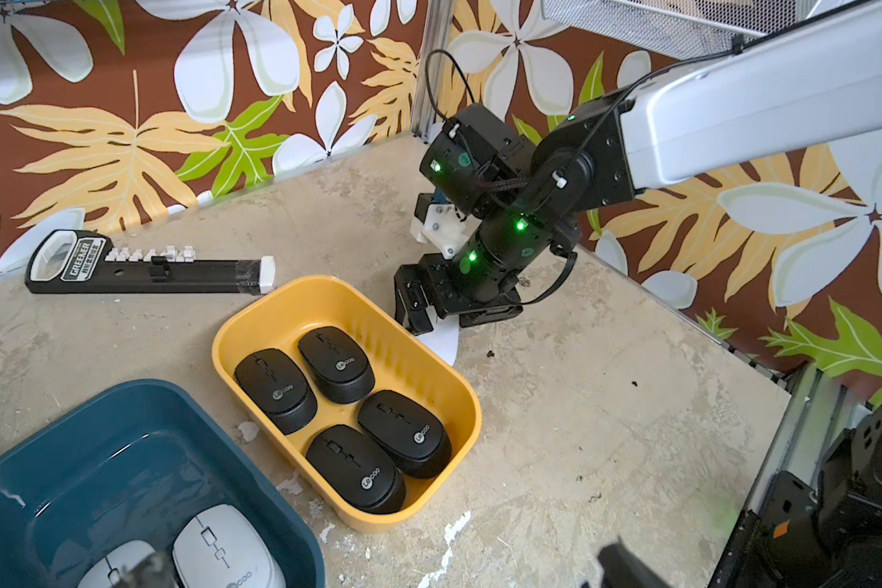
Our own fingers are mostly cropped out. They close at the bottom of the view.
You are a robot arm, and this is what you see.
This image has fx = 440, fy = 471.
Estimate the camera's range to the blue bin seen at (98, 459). 38.0 cm
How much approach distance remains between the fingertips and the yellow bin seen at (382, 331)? 35.6 cm
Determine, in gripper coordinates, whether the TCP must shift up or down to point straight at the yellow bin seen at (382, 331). down
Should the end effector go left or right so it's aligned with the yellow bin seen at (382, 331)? left
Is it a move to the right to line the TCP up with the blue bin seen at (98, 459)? no
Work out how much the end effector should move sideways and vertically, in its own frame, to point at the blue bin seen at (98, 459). 25.7 cm left, then 17.9 cm down
